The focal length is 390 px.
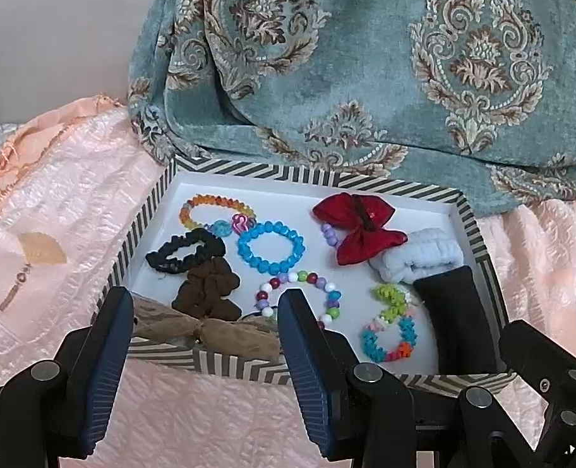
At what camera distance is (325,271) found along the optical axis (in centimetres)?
35.5

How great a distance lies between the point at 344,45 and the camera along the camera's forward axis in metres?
0.45

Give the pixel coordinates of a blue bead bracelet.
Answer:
(270, 244)

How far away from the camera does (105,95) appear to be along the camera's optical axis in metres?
0.55

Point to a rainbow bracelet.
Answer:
(215, 210)

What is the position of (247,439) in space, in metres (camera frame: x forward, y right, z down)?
(0.237, -0.021, 0.139)

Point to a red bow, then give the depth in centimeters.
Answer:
[360, 228], 36.2 centimeters

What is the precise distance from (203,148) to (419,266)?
0.967 ft

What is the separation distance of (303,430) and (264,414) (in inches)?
1.17

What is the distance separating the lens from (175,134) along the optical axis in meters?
0.46

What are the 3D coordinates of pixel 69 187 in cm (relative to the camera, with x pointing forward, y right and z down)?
(40.0, -25.1, -5.2)

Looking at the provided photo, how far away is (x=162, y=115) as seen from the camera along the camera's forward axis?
0.47 m

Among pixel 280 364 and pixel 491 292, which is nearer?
pixel 280 364

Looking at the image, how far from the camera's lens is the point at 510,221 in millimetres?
433

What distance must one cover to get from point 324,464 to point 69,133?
498 millimetres

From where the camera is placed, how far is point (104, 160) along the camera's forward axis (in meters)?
0.45

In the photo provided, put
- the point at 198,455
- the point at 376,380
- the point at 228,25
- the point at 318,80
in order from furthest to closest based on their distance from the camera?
the point at 318,80 > the point at 228,25 > the point at 198,455 > the point at 376,380

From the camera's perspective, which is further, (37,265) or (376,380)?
(37,265)

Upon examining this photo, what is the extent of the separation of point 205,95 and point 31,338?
0.36 m

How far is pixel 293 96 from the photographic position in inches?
19.07

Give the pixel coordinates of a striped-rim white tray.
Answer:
(473,228)
